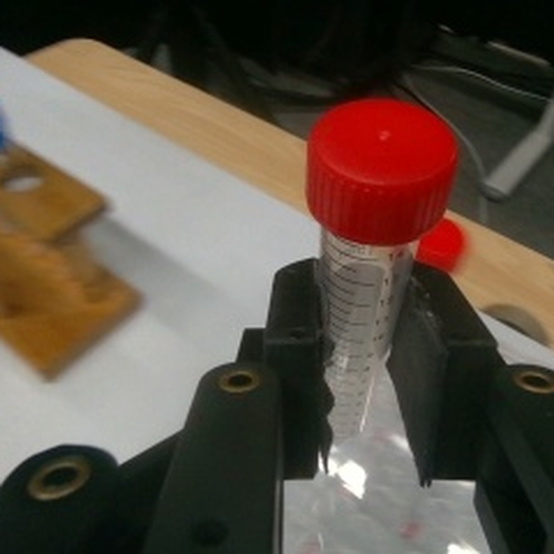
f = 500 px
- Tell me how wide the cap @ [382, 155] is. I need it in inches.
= 0.7
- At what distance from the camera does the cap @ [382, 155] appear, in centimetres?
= 5.6
